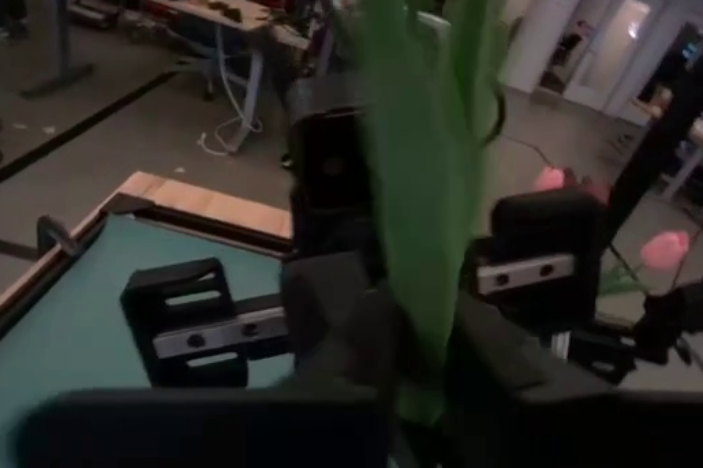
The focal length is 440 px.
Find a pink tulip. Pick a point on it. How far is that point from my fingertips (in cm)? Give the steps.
Where the fingertips would meet: pixel (420, 303), depth ≈ 11.0 cm
Pink tulip: pixel (664, 251), depth ≈ 45.7 cm
Forward = object depth - fingertip depth = 45.7 - 11.0 = 34.7 cm
Right of the fingertips ≈ 28.6 cm
Down from the fingertips ≈ 0.7 cm
Distance = sqrt(forward^2 + right^2 + down^2) = sqrt(34.7^2 + 28.6^2 + 0.7^2) = 45.0 cm
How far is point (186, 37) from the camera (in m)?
3.297
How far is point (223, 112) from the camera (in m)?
3.325
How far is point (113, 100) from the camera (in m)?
2.927
